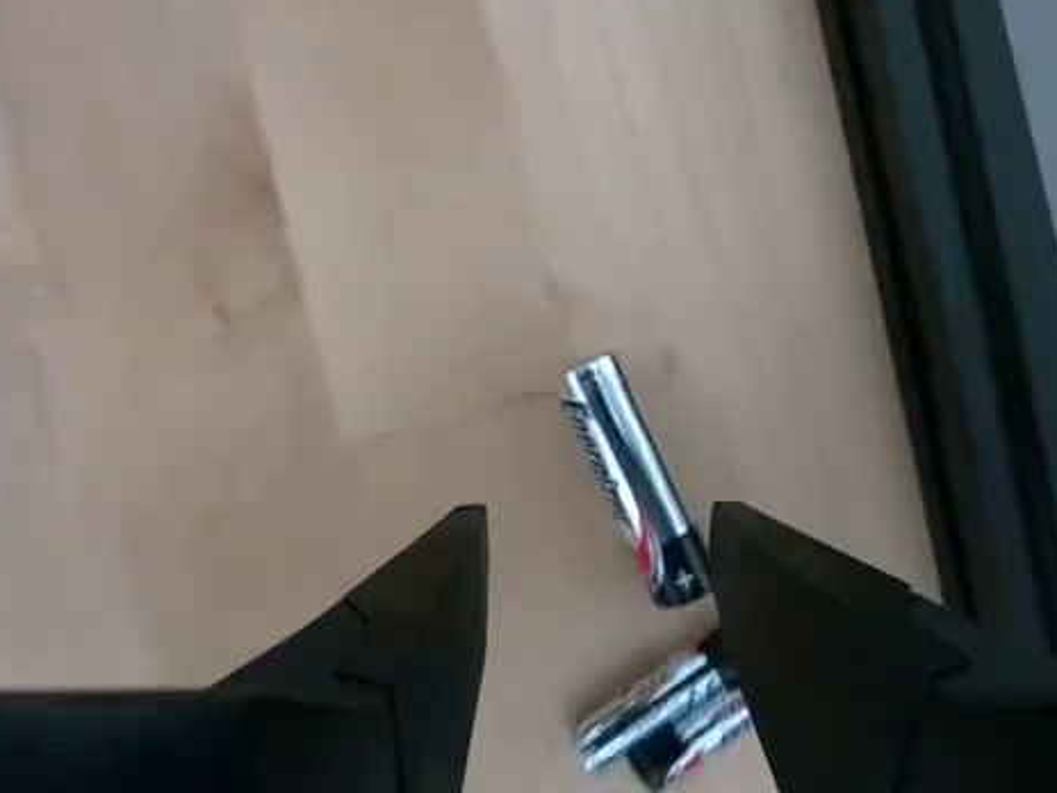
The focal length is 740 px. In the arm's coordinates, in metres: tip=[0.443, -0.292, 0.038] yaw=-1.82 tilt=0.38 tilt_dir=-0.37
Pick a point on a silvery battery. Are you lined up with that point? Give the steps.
Silvery battery: at (623, 484)
Going straight down, the gripper lands at: (573, 501)
Error right in the image ≈ 0.008 m
Error up in the image ≈ 0.004 m
Image right, in the arm's axes = (cos(yaw), sin(yaw)) = (cos(-1.82), sin(-1.82)) = (-0.247, -0.969)
Image up, in the arm's axes = (-sin(yaw), cos(yaw)) = (0.969, -0.247)
Move = error right · image right + error up · image up = 0.008 · (-0.247, -0.969) + 0.004 · (0.969, -0.247) = (0.002, -0.009) m
New position = tip + move = (0.443, -0.292) + (0.002, -0.009) = (0.445, -0.301) m
Distance to move = √(0.002² + (-0.009)²) = 0.009 m
Lined up (within 0.02 m)? 0.009 < 0.02, so yes
